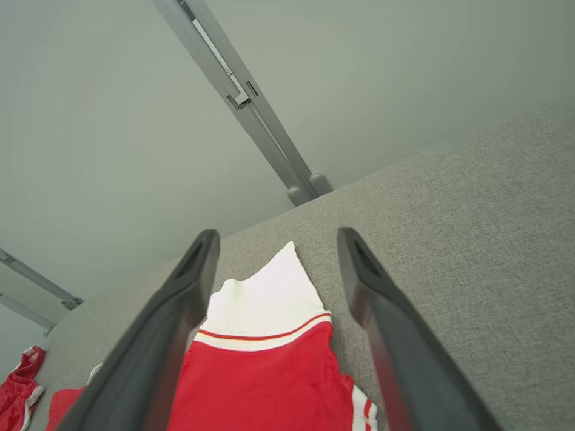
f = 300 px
viewer distance to pixel x=97, y=37 (inches): 19.4
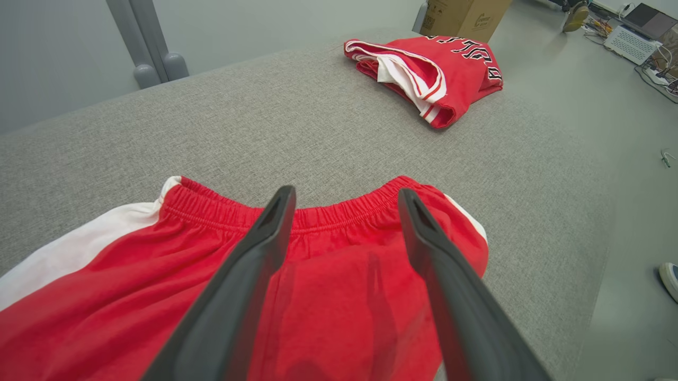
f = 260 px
viewer distance to pixel x=363, y=132 (inches): 9.3
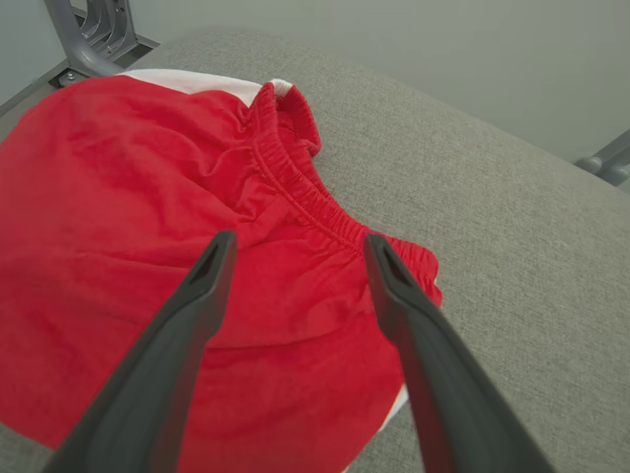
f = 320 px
viewer distance to pixel x=30, y=324 (inches): 4.4
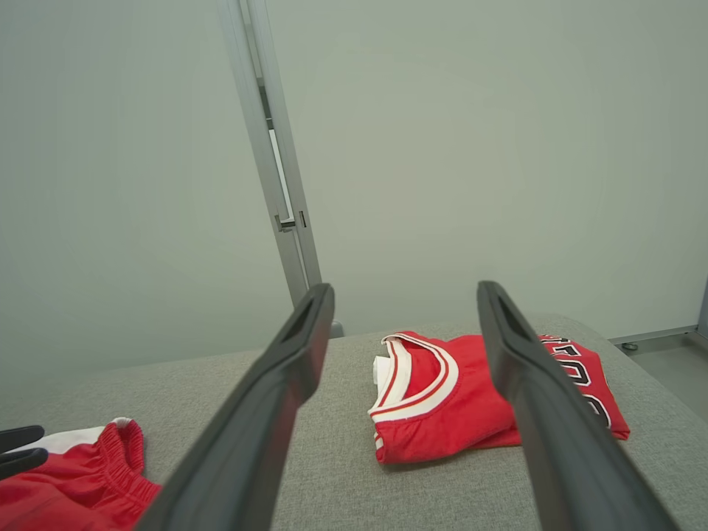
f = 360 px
viewer distance to pixel x=160, y=329 (inches): 30.0
